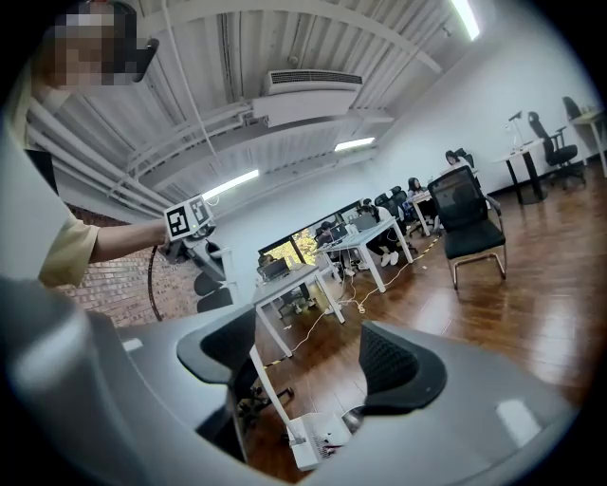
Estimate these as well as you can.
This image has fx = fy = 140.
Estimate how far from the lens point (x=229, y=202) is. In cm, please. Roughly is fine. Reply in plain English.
271 cm, roughly.
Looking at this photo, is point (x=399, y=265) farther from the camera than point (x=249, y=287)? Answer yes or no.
no
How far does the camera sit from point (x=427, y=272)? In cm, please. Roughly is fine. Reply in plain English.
Looks like 139 cm.
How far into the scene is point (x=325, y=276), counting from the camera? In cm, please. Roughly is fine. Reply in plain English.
Close to 338 cm.
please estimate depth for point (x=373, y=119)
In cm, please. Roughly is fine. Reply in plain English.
About 240 cm.
